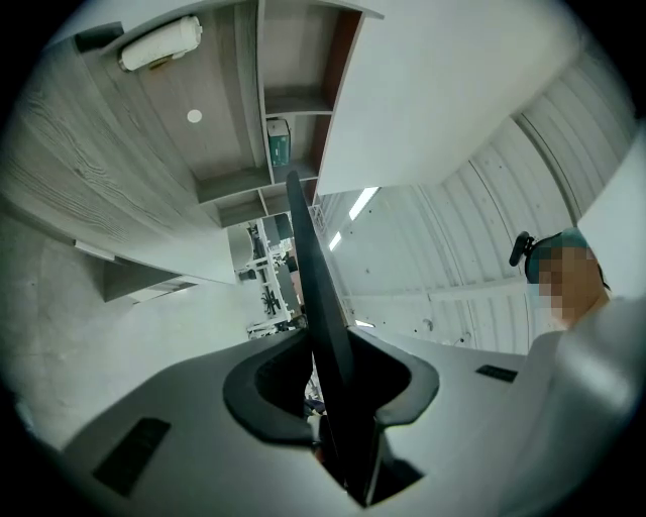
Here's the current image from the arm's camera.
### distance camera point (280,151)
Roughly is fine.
56 cm

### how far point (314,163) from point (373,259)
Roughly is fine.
302 cm

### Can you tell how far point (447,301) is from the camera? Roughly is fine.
194 cm

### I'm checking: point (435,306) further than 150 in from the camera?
no

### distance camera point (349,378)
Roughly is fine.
8 cm

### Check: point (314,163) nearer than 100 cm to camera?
yes

